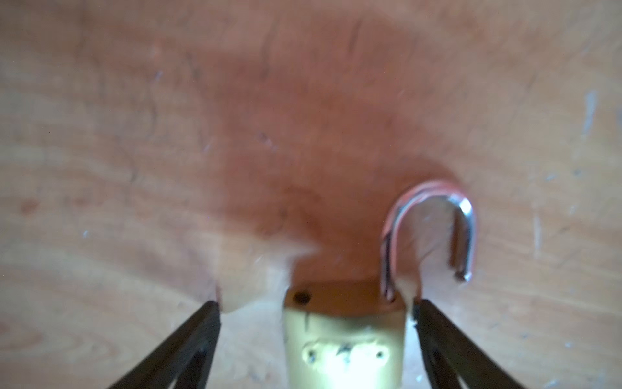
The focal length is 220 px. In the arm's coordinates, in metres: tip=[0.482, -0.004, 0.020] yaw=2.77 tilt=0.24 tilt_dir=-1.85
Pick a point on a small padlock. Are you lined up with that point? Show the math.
Small padlock: at (344, 320)
Spot straight below the gripper: (314, 313)
Error right in the image: about 0.011 m
Error up in the image: about 0.010 m, after correcting for the viewing angle (in raw pixels, the point is below the landing spot)
Image right, in the arm's axes = (cos(yaw), sin(yaw)) = (cos(2.77), sin(2.77)) = (-0.932, 0.363)
Image up, in the arm's axes = (-sin(yaw), cos(yaw)) = (-0.363, -0.932)
Move = error right * image right + error up * image up = 0.011 * (-0.932, 0.363) + 0.010 * (-0.363, -0.932) = (-0.014, -0.005) m
Target = tip + move = (0.482, -0.004) + (-0.014, -0.005) = (0.468, -0.009) m
Length of the move = sqrt((-0.014)^2 + (-0.005)^2) = 0.015 m
Lined up (within 0.02 m)? 0.015 < 0.02, so yes
